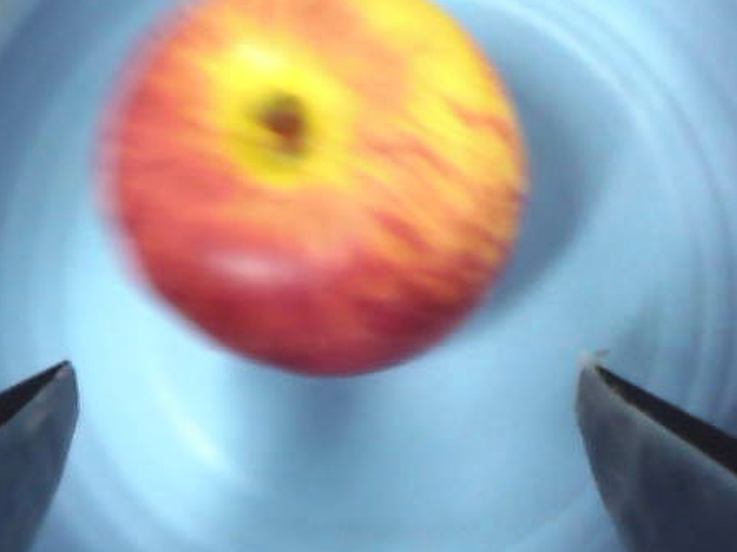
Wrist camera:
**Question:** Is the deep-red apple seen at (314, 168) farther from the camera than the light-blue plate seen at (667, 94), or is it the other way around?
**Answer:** light-blue plate

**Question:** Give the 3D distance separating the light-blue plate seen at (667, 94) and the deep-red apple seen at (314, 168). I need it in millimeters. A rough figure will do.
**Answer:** 105

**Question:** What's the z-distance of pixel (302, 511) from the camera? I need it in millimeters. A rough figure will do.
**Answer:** 168

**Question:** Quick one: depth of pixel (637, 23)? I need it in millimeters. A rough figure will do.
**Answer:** 174

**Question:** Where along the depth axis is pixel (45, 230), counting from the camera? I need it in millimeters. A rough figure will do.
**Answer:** 184

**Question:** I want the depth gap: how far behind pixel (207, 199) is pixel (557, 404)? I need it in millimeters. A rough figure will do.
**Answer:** 61

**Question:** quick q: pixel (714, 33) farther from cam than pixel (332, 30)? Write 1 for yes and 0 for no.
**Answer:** 1

